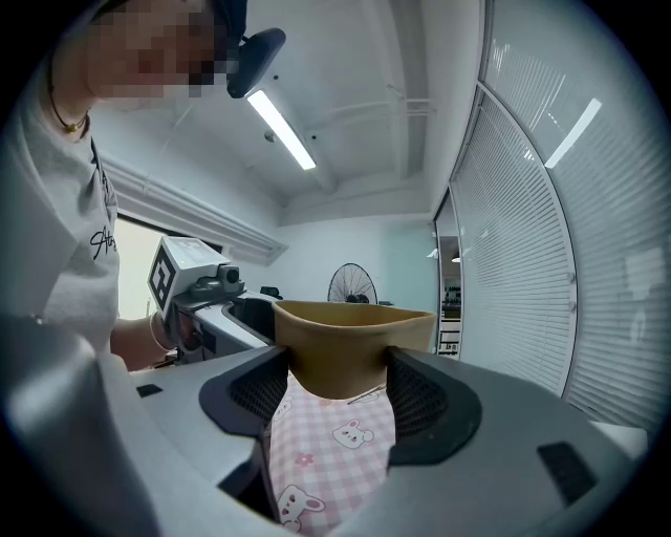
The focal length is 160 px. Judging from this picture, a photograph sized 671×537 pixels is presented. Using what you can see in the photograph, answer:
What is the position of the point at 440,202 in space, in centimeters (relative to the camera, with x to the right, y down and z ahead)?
(138.9, -86.9, 179.9)

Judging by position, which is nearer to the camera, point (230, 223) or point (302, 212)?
point (230, 223)

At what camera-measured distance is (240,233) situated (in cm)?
242.3

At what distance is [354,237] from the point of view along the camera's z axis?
8.908ft

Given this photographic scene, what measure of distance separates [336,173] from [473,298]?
305.1 centimetres

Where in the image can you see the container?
(351, 341)

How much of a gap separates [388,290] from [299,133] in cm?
260.9

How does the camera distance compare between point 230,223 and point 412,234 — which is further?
point 412,234

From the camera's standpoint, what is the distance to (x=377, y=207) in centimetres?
271.3

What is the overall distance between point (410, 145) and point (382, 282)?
235.8 centimetres

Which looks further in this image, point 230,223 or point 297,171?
point 297,171

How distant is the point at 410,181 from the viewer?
2602mm

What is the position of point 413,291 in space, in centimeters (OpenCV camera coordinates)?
(115.9, 34.2, 222.8)

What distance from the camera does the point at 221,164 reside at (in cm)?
204.4

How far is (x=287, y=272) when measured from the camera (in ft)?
10.153

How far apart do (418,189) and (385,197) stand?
64.3 cm

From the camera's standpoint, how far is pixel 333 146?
2264 mm

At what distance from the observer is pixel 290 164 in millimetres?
2566
